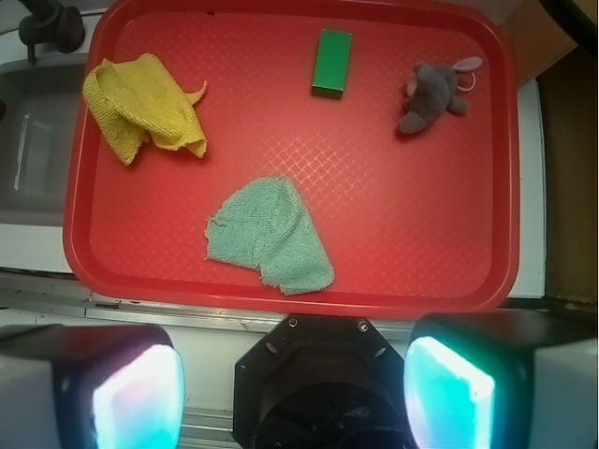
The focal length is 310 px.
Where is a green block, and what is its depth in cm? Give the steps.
Pixel: (332, 63)
Edge pixels: (326, 97), (337, 31)
Size in pixels = sqrt((337 - 326)^2 + (97 - 31)^2) = 67 px
Actual size ≈ 6.6 cm
Distance = focal length * actual size / size in pixels = 310 * 6.6 / 67 = 30.5 cm
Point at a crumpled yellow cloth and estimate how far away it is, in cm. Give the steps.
Pixel: (141, 107)
Edge pixels: (91, 113), (194, 103)
Size in pixels = sqrt((194 - 91)^2 + (113 - 103)^2) = 103 px
Actual size ≈ 8.8 cm
Distance = focal length * actual size / size in pixels = 310 * 8.8 / 103 = 26.5 cm
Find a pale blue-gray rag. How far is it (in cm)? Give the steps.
Pixel: (271, 234)
Edge pixels: (239, 190), (283, 292)
Size in pixels = sqrt((283 - 239)^2 + (292 - 190)^2) = 111 px
Actual size ≈ 10.1 cm
Distance = focal length * actual size / size in pixels = 310 * 10.1 / 111 = 28.2 cm
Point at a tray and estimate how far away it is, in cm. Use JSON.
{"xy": [403, 216], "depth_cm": 28.7}
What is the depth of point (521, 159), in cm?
29.0
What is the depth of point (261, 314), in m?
0.28
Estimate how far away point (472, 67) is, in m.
0.27
